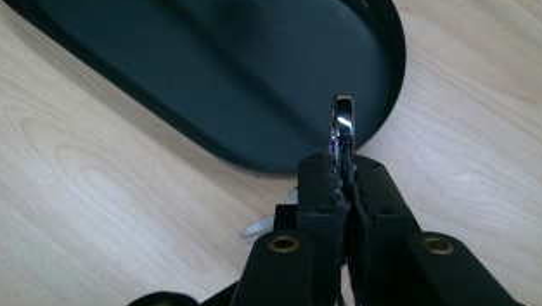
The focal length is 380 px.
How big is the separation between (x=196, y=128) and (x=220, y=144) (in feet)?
0.06

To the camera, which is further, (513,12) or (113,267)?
(513,12)

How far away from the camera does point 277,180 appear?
9.77 inches

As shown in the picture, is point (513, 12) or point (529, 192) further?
point (513, 12)

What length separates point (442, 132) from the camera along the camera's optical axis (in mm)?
250

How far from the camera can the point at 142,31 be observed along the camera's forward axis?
0.880 ft

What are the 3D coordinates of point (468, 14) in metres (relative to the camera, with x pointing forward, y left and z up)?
(0.264, -0.143, 0.101)

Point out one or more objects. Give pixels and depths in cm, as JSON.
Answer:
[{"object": "black oval tray", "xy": [227, 70], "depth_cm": 26.0}]

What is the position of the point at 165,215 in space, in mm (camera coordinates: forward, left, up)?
(247, 67, -40)

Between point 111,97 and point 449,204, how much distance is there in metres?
0.24

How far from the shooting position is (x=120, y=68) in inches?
10.40

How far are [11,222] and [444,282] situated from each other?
27.2 centimetres

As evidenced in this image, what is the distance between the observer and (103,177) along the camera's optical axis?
0.25 meters

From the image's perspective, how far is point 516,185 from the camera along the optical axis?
0.791 feet

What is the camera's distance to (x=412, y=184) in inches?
9.62

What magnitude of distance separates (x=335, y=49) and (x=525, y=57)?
139 mm

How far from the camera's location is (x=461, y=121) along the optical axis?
251mm
